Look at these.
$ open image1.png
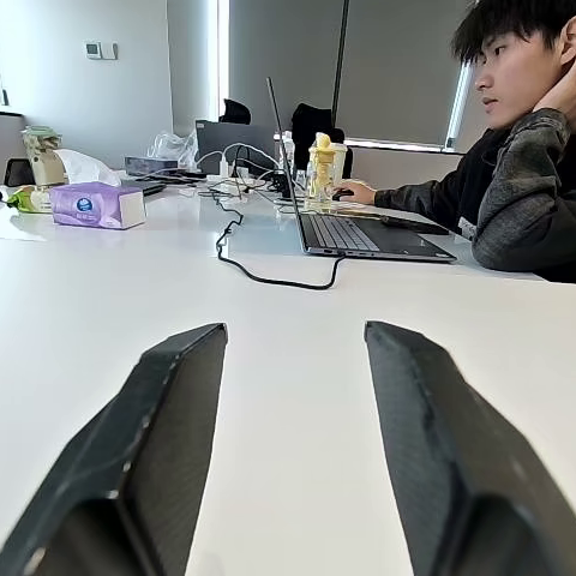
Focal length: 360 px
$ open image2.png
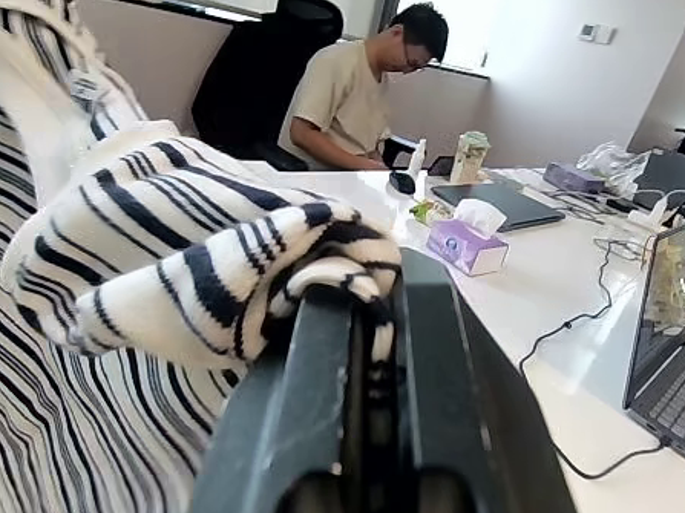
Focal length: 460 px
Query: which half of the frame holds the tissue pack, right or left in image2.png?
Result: right
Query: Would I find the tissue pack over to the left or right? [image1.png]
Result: left
